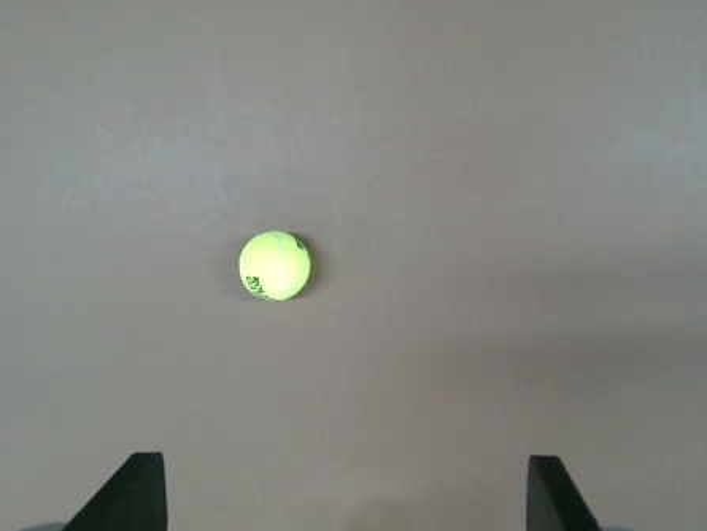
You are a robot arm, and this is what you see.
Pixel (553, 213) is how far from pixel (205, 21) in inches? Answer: ~15.9 inches
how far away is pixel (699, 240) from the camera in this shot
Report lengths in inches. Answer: ~24.2 inches
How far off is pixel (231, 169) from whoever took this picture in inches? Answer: ~25.1 inches
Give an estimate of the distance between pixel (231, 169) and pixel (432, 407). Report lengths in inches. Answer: ~12.8 inches
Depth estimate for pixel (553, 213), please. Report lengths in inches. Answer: ~24.4 inches
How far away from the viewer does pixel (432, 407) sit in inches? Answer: ~25.5 inches
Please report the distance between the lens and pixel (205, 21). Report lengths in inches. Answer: ~24.6 inches
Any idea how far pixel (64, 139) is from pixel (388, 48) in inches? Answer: ~13.6 inches
